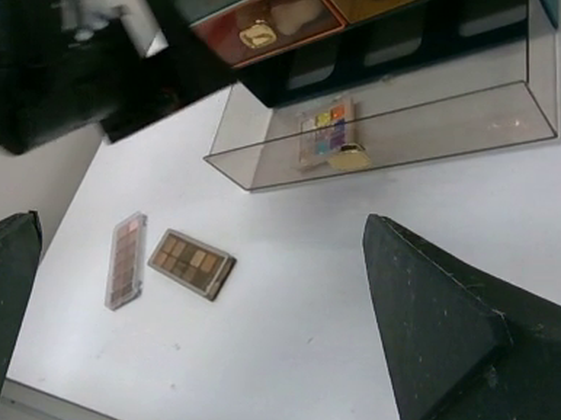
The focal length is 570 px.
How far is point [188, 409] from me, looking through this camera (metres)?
0.545 m

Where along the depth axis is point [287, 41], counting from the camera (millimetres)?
588 mm

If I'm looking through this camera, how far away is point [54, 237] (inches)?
35.4 in

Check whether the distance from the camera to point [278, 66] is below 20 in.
no

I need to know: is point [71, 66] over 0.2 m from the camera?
yes

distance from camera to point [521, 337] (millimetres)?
79 mm

